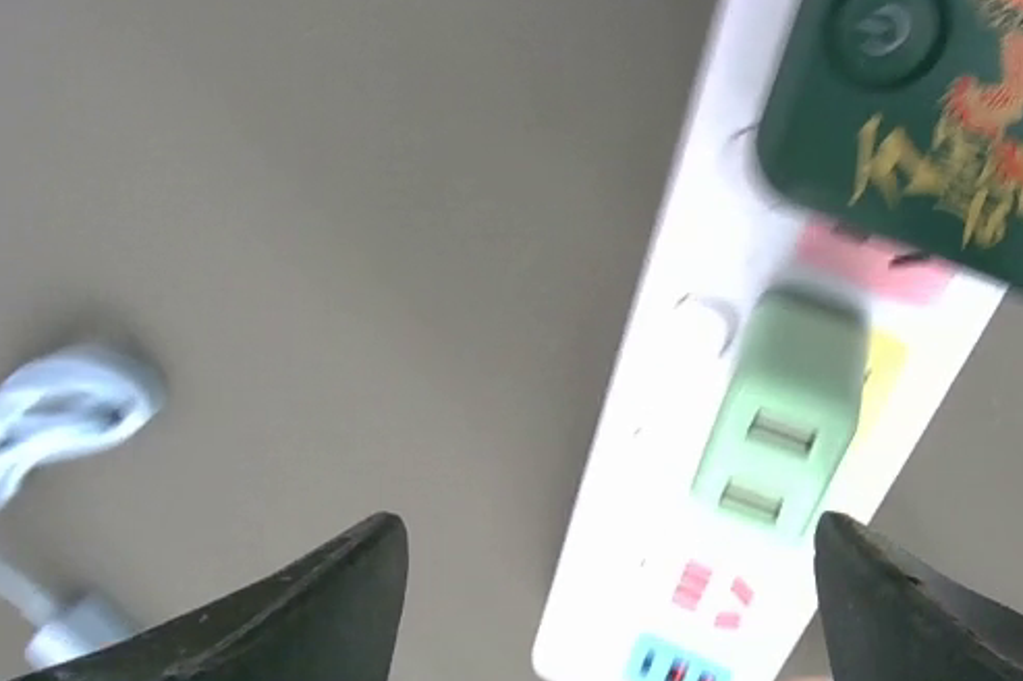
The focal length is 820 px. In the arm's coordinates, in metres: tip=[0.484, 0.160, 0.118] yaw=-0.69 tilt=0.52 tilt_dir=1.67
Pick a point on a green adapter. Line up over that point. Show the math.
Green adapter: at (785, 424)
Going straight down, the gripper lands at: (719, 367)
Offset right in the picture ≈ 0.025 m
Offset up in the picture ≈ 0.013 m (measured parallel to the ground, though from here the point appears below the landing spot)
Picture right, in the arm's axes = (cos(yaw), sin(yaw)) = (cos(-0.69), sin(-0.69)) = (0.771, -0.637)
Picture up, in the arm's axes = (-sin(yaw), cos(yaw)) = (0.637, 0.771)
Move = offset right × picture right + offset up × picture up = 0.025 × (0.771, -0.637) + 0.013 × (0.637, 0.771) = (0.028, -0.006) m
Target = tip + move = (0.484, 0.160) + (0.028, -0.006) = (0.512, 0.154) m
Length of the move = √(0.028² + (-0.006)²) = 0.029 m
Lined up before moving (within 0.02 m)? 0.029 ≥ 0.02, so no
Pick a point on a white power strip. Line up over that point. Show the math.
White power strip: at (675, 596)
Going straight down, the gripper lands at: (719, 367)
Offset right in the picture ≈ -0.009 m
Offset up in the picture ≈ -0.083 m
Picture right, in the arm's axes = (cos(yaw), sin(yaw)) = (cos(-0.69), sin(-0.69)) = (0.771, -0.637)
Picture up, in the arm's axes = (-sin(yaw), cos(yaw)) = (0.637, 0.771)
Move = offset right × picture right + offset up × picture up = -0.009 × (0.771, -0.637) + (-0.083) × (0.637, 0.771) = (-0.060, -0.058) m
Target = tip + move = (0.484, 0.160) + (-0.060, -0.058) = (0.424, 0.102) m
Length of the move = √((-0.060)² + (-0.058)²) = 0.083 m
Lined up before moving (within 0.02 m)? 0.083 ≥ 0.02, so no
